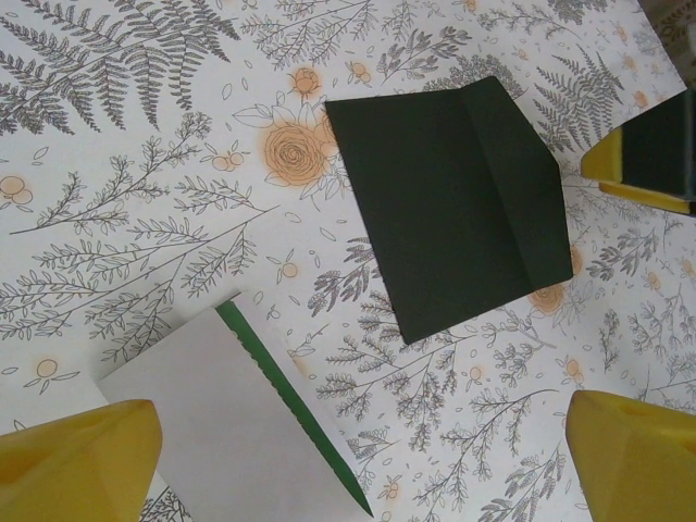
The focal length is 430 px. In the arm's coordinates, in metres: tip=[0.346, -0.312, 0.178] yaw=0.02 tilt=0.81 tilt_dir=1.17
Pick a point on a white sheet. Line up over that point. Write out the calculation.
White sheet: pixel (218, 419)
Spot straight below the gripper: (267, 398)
Gap right in the picture ≈ -0.019 m
Gap up in the picture ≈ -0.010 m
Picture right, in the arm's axes = (cos(yaw), sin(yaw)) = (cos(0.02), sin(0.02)) = (1.000, 0.020)
Picture up, in the arm's axes = (-sin(yaw), cos(yaw)) = (-0.020, 1.000)
Move = gap right · picture right + gap up · picture up = -0.019 · (1.000, 0.020) + (-0.010) · (-0.020, 1.000) = (-0.019, -0.010) m
New position = tip + move = (0.346, -0.312) + (-0.019, -0.010) = (0.327, -0.322) m
Distance to move = √((-0.019)² + (-0.010)²) = 0.021 m
Lined up already (within 0.02 m)? 0.021 ≥ 0.02, so no
